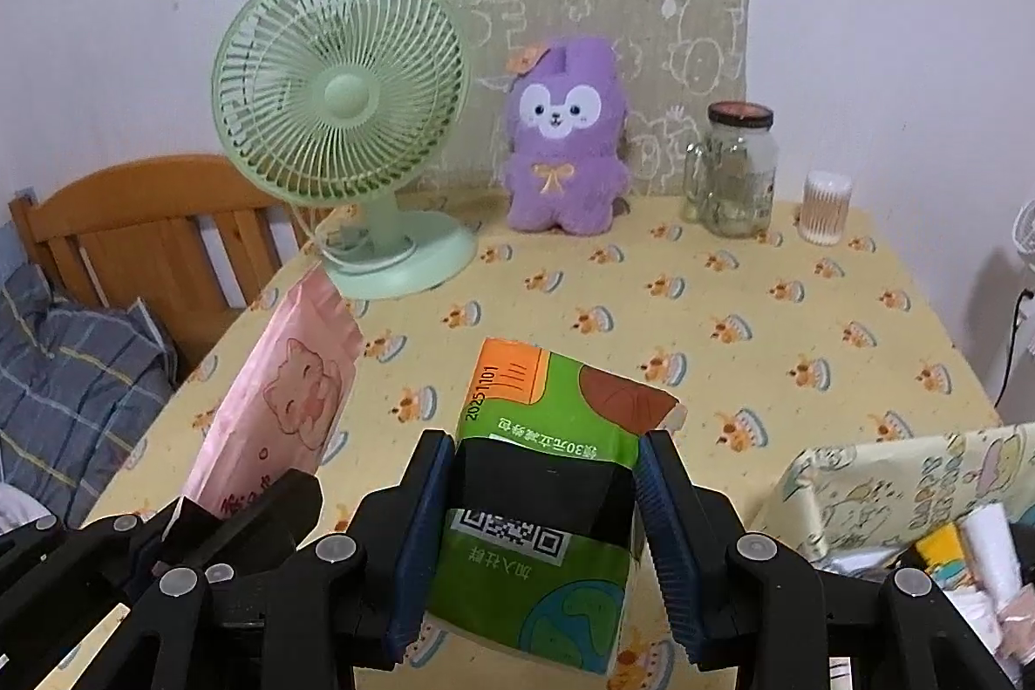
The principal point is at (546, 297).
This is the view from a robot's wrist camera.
Query: In centimeters, what is the displacement from the camera's optical center to the green desk fan? Use the axes x right, y down, z forward.
Result: -15.1, -14.5, 37.6
Query: If the camera's axes are x right, y down, z forward, what are the coordinates of the green tissue pack relative to the camera, in centimeters?
Result: 0.1, 3.9, 10.6
Query: Where is the small cotton-swab cup located with respect to the camera? Answer as x, y, z in centimeters, with axes x right, y down, z forward.
Result: 31.0, -11.3, 52.4
Query: how far is the purple plush rabbit from the camera along each axis (x right, y down, z forward)? give three numbers in centimeters.
Result: 2.4, -17.8, 54.8
